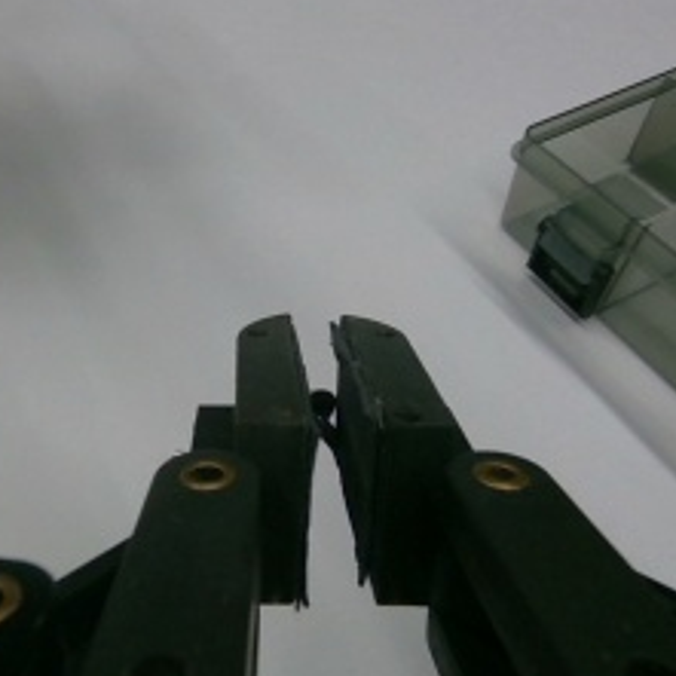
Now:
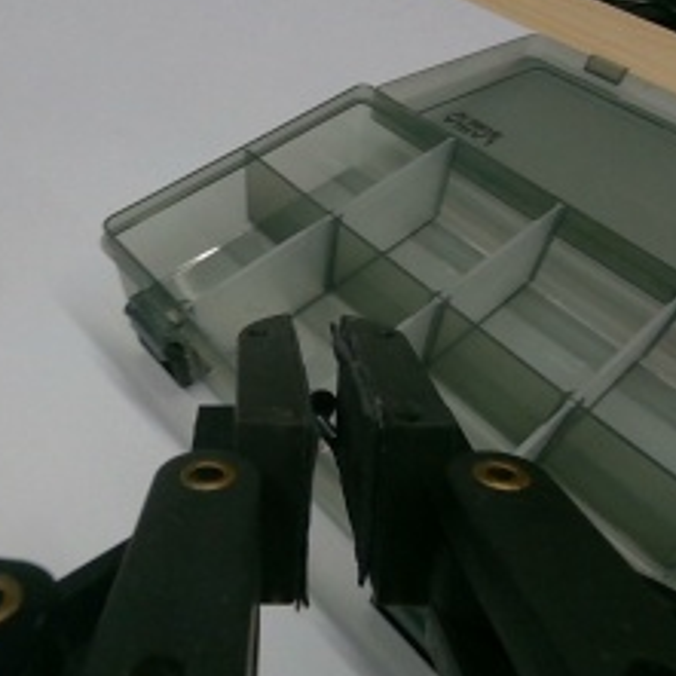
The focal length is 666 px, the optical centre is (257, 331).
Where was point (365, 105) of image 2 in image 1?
out of view
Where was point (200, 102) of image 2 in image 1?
[543, 40]
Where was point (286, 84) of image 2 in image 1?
[637, 31]
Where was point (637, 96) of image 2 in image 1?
out of view
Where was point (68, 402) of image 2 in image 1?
[448, 316]
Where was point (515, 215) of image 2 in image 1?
out of view
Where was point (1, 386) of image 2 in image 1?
[373, 291]
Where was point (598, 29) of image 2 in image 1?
out of view
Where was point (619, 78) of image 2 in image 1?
out of view
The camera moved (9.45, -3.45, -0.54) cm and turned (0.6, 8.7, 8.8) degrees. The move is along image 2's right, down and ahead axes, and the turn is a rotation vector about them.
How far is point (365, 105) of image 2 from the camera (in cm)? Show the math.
Match in image 1: out of view, so can't triangulate
Depth ≈ 27.8 cm
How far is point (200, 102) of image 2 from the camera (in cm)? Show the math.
Match in image 1: (543, 40)
Lens distortion: small
With the camera's turn undone = (543, 40) rotated by (-0.6, -8.7, -8.8) degrees = (385, 31)
Disparity in x = 385 − 200 = 185 px
Pixels from centre = 385 − 257 = 128 px
Depth = (focal length × move right − pixels from centre × move ahead) / disparity = (666 × 9.45 − 128 × (-0.54)) / 185 = (6293.7 − (-69.12)) / 185 = 6362.82 / 185 = 34.4 cm
